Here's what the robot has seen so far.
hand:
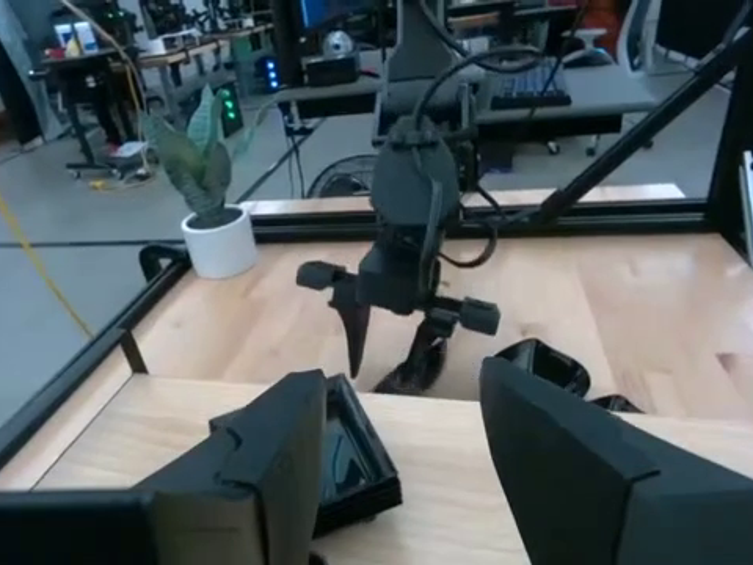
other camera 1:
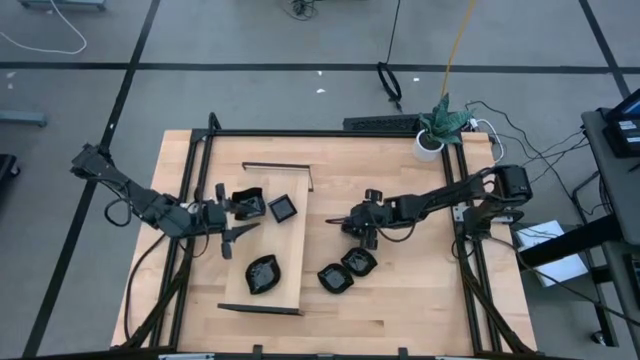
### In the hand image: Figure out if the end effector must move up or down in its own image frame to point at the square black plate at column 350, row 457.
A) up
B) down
B

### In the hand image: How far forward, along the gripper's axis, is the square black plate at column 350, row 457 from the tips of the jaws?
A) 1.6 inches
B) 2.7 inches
B

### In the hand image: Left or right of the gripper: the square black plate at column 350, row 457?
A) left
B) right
A

